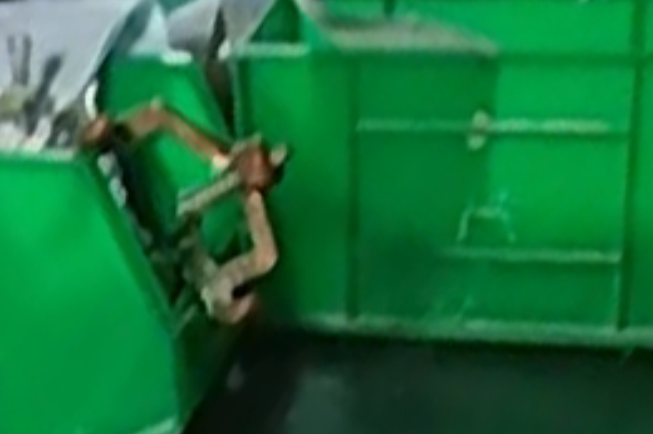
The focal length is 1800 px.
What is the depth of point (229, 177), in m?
0.43
